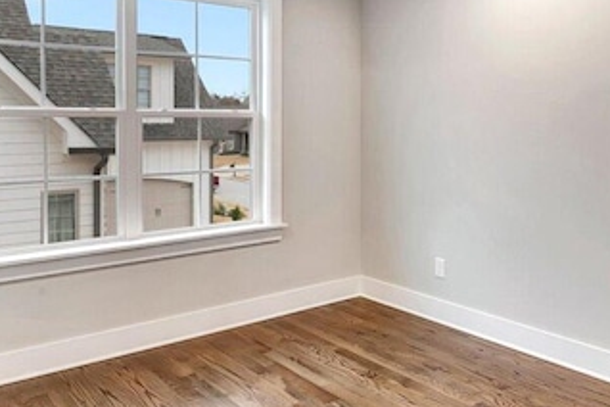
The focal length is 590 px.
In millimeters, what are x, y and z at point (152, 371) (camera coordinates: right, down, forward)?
(-813, 885, 3122)

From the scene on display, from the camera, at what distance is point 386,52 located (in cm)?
415

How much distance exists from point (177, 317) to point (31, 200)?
110cm

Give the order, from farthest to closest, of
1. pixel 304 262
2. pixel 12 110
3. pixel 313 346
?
pixel 304 262 > pixel 313 346 > pixel 12 110

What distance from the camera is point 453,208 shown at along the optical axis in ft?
12.5

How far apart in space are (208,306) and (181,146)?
102 centimetres

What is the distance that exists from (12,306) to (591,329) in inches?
118

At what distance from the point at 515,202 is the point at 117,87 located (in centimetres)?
240

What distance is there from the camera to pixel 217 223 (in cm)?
387

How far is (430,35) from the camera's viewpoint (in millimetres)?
3825

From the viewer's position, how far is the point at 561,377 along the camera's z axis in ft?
10.3

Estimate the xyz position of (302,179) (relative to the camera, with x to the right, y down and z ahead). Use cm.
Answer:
(-3, -17, 413)

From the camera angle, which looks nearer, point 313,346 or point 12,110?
point 12,110

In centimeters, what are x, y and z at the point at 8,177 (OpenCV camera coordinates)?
(-154, -14, 297)

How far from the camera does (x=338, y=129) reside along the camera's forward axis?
4.30 metres

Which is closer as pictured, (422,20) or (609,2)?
(609,2)

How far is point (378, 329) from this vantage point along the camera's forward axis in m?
3.82

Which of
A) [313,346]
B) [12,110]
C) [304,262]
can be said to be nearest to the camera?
[12,110]

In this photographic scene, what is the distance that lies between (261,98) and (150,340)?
1702 millimetres

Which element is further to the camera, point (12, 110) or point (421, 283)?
point (421, 283)

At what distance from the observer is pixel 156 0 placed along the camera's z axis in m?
3.43

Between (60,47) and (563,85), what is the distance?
8.91 ft

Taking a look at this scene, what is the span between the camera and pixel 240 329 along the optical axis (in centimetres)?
379
